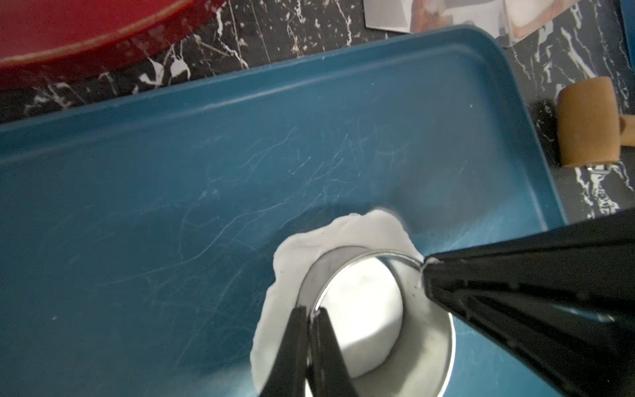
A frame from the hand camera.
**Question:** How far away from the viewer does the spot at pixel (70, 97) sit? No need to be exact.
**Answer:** 0.12 metres

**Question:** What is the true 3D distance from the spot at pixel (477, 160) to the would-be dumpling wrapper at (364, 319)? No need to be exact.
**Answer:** 0.14 metres

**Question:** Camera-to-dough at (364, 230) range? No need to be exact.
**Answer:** 0.12 metres

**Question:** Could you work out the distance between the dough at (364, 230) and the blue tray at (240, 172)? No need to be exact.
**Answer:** 0.08 metres

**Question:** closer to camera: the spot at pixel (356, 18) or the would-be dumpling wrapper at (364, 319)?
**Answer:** The would-be dumpling wrapper at (364, 319)

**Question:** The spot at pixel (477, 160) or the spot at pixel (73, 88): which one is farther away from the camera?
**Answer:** The spot at pixel (477, 160)

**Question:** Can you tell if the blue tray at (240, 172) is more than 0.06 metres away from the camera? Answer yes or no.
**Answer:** Yes

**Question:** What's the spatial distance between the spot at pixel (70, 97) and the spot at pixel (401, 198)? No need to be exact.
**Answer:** 0.20 metres

